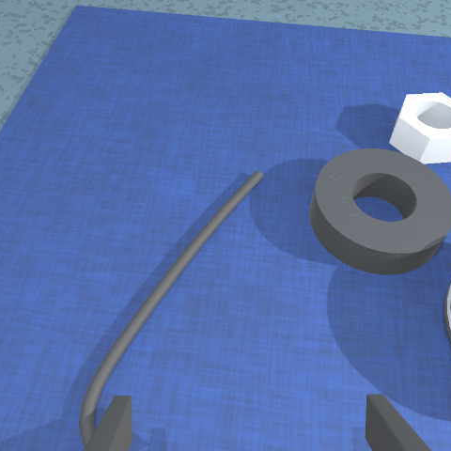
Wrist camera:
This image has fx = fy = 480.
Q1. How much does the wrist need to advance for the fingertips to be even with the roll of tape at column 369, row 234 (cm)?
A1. 8.4 cm

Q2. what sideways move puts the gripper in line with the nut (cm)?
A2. 10.7 cm right

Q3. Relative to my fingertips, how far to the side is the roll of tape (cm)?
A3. 6.2 cm right

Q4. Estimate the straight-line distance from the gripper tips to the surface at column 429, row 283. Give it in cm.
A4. 13.0 cm

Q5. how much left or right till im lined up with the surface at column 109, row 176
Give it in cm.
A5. 7.1 cm left

